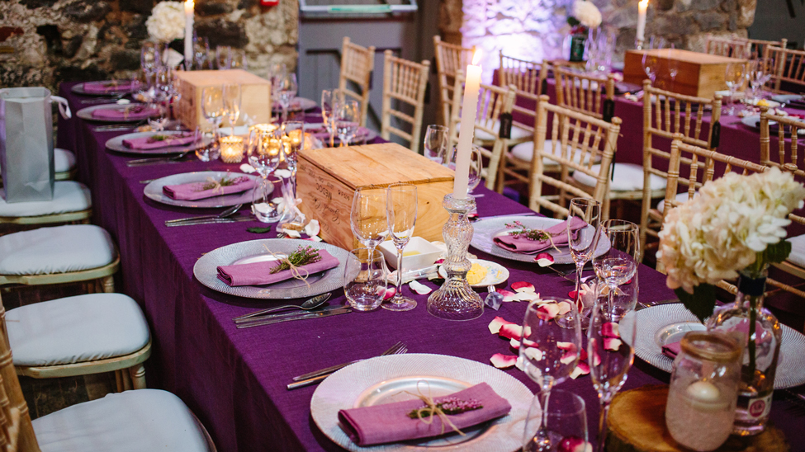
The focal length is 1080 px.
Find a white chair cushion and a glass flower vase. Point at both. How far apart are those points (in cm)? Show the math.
White chair cushion: at (75, 330), depth ≈ 243.7 cm
Glass flower vase: at (753, 350), depth ≈ 160.2 cm
Difference across the image ≈ 126.4 cm
Depth difference = 243.7 - 160.2 = 83.5 cm
Straight-line distance = √(difference across the image² + depth difference²) = √(126.4² + 83.5²) = 151.5 cm
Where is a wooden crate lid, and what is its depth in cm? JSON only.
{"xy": [376, 164], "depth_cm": 237.8}
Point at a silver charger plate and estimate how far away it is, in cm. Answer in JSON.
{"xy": [261, 253], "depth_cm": 224.5}
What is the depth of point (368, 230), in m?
2.085
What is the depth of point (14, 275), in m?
2.785
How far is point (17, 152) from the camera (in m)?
2.995
